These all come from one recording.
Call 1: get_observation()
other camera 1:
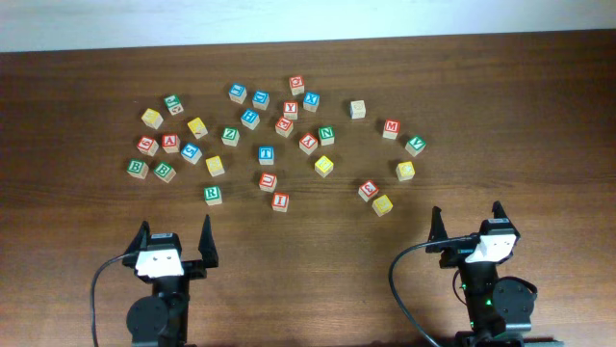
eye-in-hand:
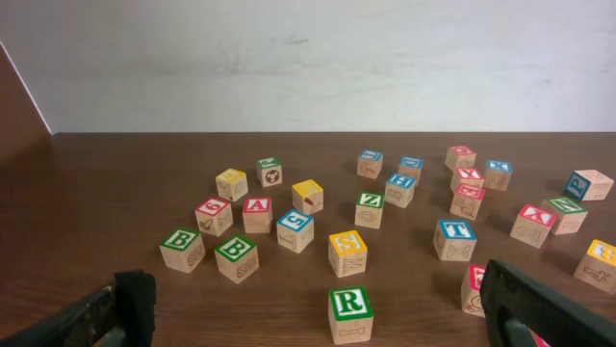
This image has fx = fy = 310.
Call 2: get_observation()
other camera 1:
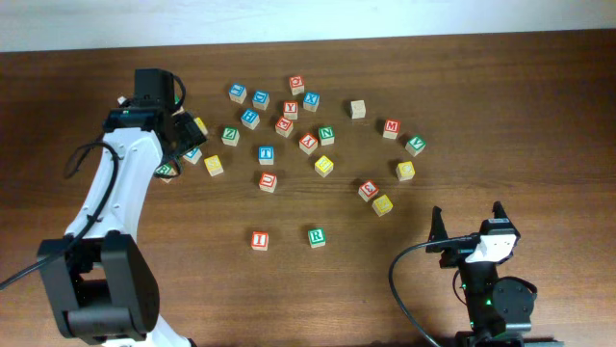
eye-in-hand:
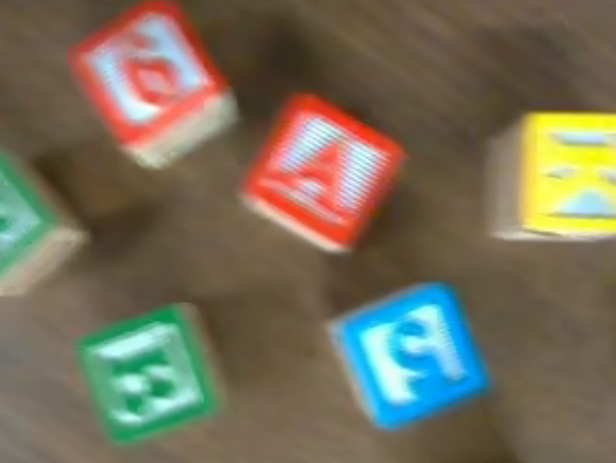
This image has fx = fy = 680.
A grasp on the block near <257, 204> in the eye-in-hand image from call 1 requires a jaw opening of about 34 millimeters.
